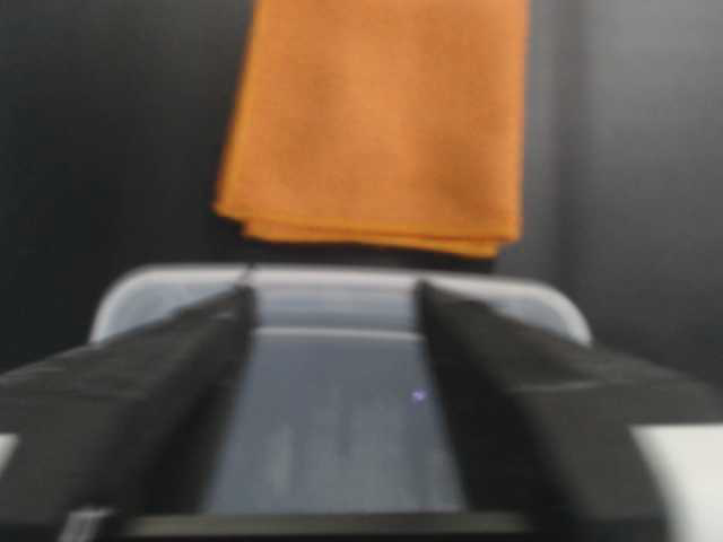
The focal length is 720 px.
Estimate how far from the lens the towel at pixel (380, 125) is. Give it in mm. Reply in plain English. The range from the camera to the towel at pixel (380, 125) is 371 millimeters.
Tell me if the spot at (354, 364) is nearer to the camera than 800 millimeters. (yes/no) yes
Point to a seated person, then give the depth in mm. No seated person in view, so I can't say.
